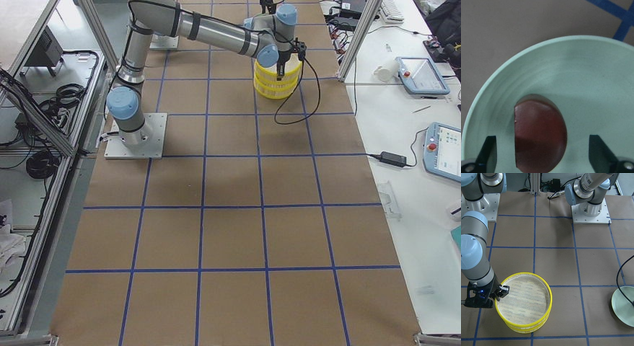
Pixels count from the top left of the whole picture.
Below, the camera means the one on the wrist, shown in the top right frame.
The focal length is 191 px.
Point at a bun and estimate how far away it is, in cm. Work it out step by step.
Position in the image: (541, 135)
Edge pixels: (515, 134), (566, 132)
Size in pixels = sqrt((566 - 515)^2 + (134 - 132)^2) = 51 px
Physical size ≈ 4.2 cm
Depth = focal length * physical size / size in pixels = 191 * 4.2 / 51 = 15.7 cm
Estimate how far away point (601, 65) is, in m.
0.173
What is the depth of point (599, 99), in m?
0.179
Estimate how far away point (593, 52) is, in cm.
16.4
